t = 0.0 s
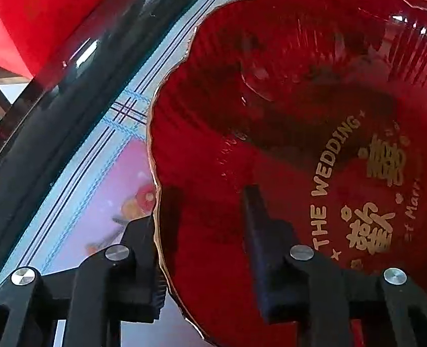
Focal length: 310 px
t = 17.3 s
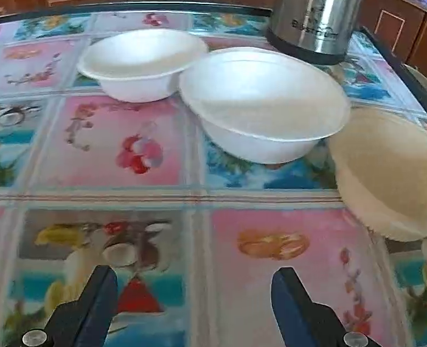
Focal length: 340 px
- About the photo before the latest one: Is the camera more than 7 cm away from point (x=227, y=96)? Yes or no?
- Yes.
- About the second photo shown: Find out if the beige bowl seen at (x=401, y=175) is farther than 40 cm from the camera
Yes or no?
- No.
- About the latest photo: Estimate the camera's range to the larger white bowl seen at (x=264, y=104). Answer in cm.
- Approximately 34.8 cm.
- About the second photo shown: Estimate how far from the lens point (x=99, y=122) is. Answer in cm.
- It's 31.0 cm away.
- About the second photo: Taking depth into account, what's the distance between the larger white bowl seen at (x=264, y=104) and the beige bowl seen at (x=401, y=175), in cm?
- 15.8 cm or so.
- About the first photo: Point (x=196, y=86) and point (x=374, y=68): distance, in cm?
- About 9.9 cm.
